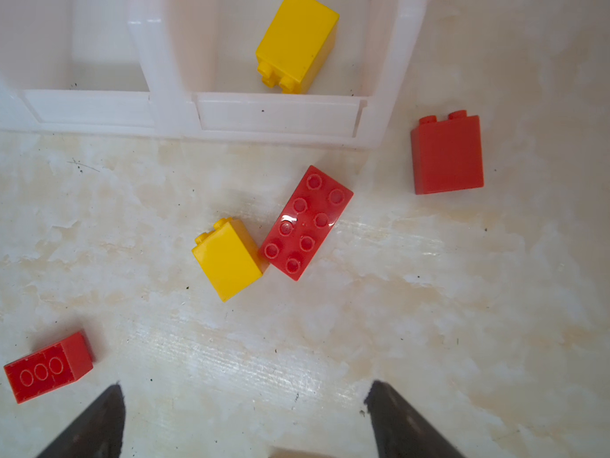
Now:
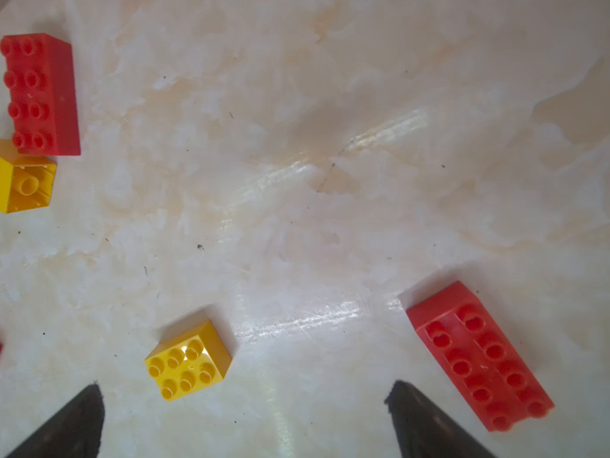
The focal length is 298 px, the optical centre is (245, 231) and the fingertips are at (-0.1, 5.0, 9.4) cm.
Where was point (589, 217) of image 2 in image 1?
out of view
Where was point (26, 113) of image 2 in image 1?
[292, 234]
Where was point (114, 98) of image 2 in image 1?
[362, 258]
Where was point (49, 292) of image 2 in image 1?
[182, 352]
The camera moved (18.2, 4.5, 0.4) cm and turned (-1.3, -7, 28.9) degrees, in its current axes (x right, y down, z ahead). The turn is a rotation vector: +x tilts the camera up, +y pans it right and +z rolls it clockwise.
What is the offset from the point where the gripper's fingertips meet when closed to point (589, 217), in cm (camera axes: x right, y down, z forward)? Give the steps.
In image 1: out of view, so can't triangulate
Depth by eye ≈ 13.8 cm
Right of the camera = (x − centre x) × depth / focal length = (589 − 245) × 13.8 / 298 = 15.9 cm
Down from the camera = (y − centre y) × depth / focal length = (217 − 231) × 13.8 / 298 = -0.6 cm
Offset = (right, down, depth) − fingertips = (15.9, -0.6, 13.8) − (-0.1, 5.0, 9.4) = (16.0, -5.6, 4.4) cm
Would closing now pinch that exact spot? no
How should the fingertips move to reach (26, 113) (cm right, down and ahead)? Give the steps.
In image 1: (292, 234)
Lens distortion: small
Corrected for the turn = (292, 234) rotated by (1.3, 7, -28.9) degrees = (322, 195)
Disparity in x = 322 − 26 = 296 px
Pixels from centre = 322 − 245 = 77 px
Depth = (focal length × move right − pixels from centre × move ahead) / disparity = (298 × 18.2 − 77 × 0.4) / 296 = (5423.6 − 30.8) / 296 = 5392.8 / 296 = 18.2 cm
Right of the camera ≈ -13.5 cm
Down from the camera ≈ -6.7 cm
Offset = (right, down, depth) − fingertips = (-13.5, -6.7, 18.2) − (-0.1, 5.0, 9.4) = (-13.4, -11.7, 8.8) cm
Would closing now pinch that exact spot? no
